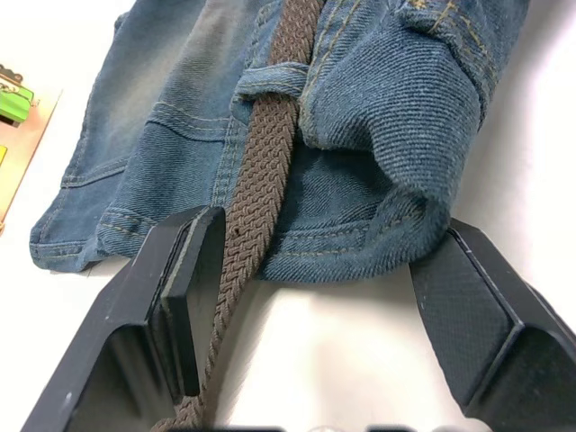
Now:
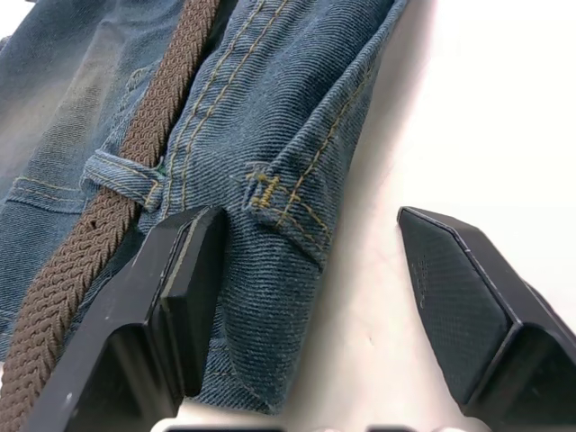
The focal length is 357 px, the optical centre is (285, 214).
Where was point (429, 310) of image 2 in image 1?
on the gripper
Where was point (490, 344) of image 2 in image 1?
on the gripper
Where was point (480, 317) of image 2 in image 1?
on the gripper
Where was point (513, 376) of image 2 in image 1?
on the gripper
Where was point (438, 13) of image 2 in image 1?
out of view
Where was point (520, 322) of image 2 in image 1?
on the gripper
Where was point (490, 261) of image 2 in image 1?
on the gripper
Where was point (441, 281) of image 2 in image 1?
on the gripper
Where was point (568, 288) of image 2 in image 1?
out of view
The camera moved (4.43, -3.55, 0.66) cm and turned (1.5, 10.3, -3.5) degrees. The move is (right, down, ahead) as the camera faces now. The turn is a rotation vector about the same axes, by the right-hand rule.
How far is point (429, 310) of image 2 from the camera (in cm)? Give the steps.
Match in image 1: it moves with the camera, so can't triangulate
Depth ≈ 8.3 cm
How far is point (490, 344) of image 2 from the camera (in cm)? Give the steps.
Match in image 1: it moves with the camera, so can't triangulate
Depth ≈ 6.0 cm
